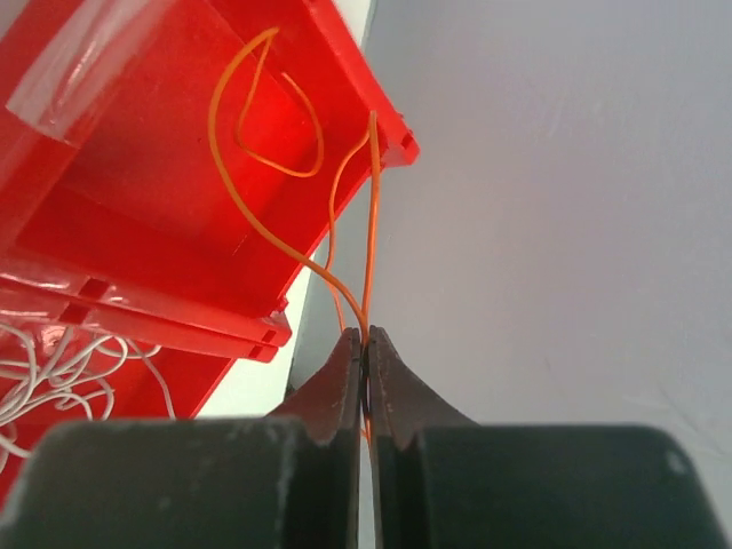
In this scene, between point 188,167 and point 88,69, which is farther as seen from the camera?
point 188,167

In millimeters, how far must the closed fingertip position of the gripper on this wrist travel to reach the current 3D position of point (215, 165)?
135

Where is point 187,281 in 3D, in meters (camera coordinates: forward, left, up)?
(0.183, 0.074, 0.000)

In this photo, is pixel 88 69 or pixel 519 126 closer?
pixel 88 69

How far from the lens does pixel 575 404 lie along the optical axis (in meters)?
0.30

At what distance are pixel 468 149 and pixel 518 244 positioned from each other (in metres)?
0.07

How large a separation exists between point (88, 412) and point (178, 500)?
0.25 m

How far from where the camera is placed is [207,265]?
235mm

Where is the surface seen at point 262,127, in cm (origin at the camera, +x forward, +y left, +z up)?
(24.2, 5.7, 8.3)

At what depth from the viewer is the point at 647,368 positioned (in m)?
0.27

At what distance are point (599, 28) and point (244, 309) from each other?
235 mm

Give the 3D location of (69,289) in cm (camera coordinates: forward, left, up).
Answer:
(12.6, 8.5, -0.3)

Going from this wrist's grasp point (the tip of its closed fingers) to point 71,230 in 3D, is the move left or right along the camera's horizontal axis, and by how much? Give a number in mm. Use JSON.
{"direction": "left", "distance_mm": 97}

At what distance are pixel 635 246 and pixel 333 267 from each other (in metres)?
0.24

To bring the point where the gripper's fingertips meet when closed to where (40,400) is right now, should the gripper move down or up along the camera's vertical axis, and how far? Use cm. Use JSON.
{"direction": "down", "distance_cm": 3.5}

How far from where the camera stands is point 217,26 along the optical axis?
0.19 m

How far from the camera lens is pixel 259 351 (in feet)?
0.69

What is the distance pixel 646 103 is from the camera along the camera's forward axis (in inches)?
9.08

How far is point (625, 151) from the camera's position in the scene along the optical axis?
243 mm

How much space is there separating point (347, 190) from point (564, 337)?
6.78 inches

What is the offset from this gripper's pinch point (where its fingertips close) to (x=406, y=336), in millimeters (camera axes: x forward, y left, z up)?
(237, -35, -31)

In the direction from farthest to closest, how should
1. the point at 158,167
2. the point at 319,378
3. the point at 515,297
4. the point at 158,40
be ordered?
the point at 515,297
the point at 158,167
the point at 158,40
the point at 319,378

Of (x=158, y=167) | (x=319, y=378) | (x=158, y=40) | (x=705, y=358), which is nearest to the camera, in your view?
(x=319, y=378)

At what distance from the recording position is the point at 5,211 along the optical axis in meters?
0.11

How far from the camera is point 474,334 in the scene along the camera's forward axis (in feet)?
1.12

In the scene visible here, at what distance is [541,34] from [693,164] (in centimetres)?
10.9

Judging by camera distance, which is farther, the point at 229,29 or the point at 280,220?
the point at 280,220
